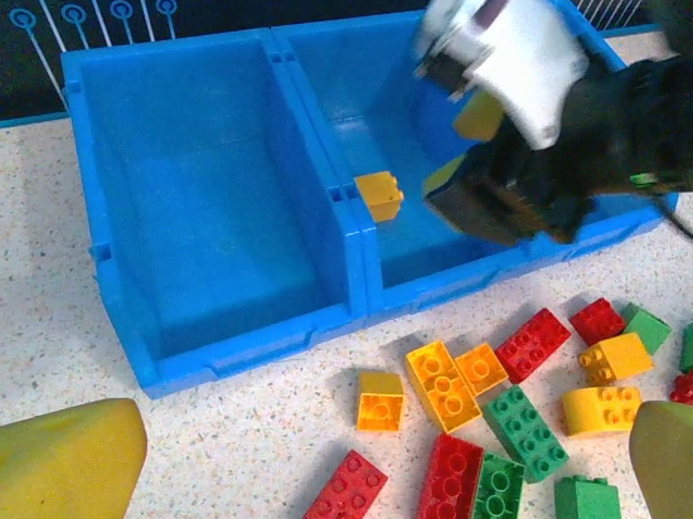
### In a horizontally flipped copy of this photo, which side would the red lego near (343, 503) be on compared with the yellow brick near (480, 367), left or right?
Right

### To push the yellow brick near (480, 367) closer to the red lego near (343, 503), which way in the camera image should the gripper shove it, right or left?
Left

